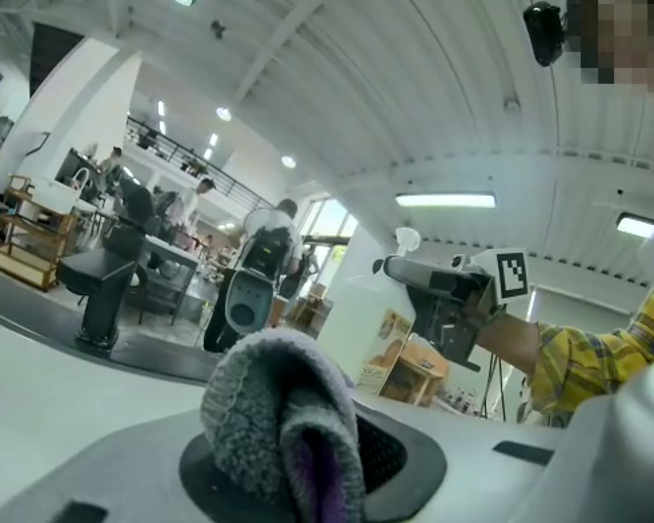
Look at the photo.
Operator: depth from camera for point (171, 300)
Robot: 1.91 m from the camera.
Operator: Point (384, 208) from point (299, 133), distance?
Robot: About 1.97 m, straight-line.
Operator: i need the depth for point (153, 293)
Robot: It's about 1.77 m away.
